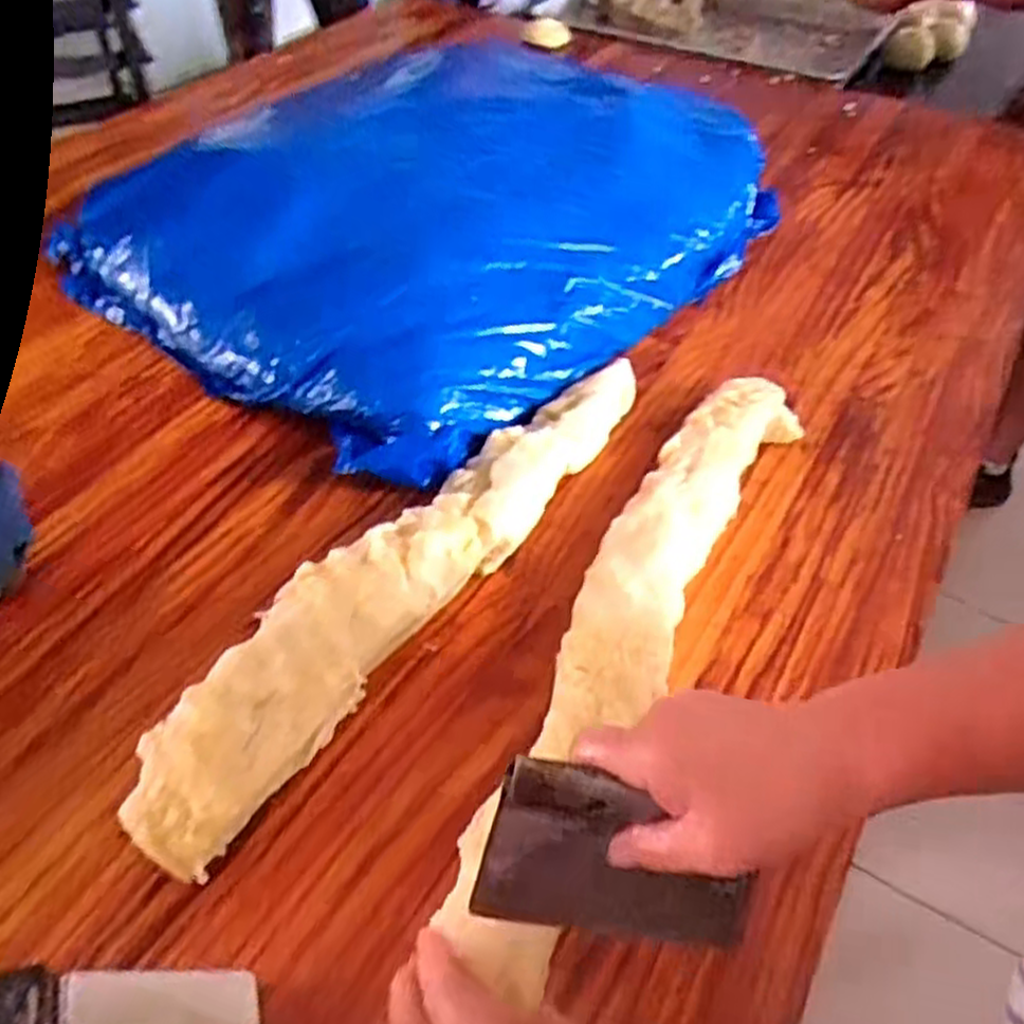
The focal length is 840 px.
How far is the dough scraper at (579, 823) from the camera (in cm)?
39.8
